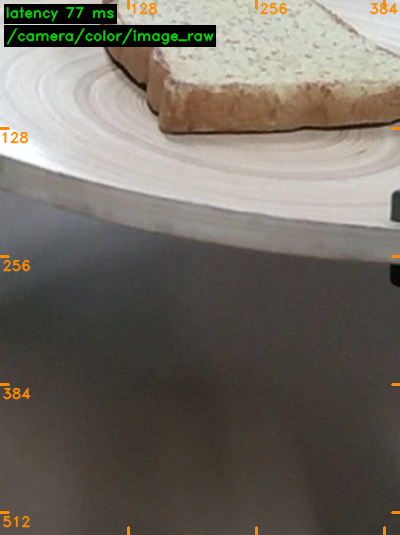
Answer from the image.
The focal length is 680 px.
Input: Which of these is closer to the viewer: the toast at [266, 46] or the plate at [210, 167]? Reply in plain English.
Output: Pretty sure it's the plate.
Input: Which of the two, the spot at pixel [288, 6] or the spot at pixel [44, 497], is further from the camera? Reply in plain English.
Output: Probably the spot at pixel [288, 6].
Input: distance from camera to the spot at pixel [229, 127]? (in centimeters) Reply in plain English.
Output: It's roughly 24.2 cm from the lens.
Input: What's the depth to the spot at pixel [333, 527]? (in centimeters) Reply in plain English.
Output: Looks like 23.7 cm.
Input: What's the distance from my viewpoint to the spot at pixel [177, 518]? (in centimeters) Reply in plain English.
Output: It's about 23.5 cm away.
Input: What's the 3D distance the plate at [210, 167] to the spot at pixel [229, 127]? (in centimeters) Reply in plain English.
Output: My estimate is 3.2 cm.
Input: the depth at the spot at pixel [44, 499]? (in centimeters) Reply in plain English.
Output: 23.5 cm.
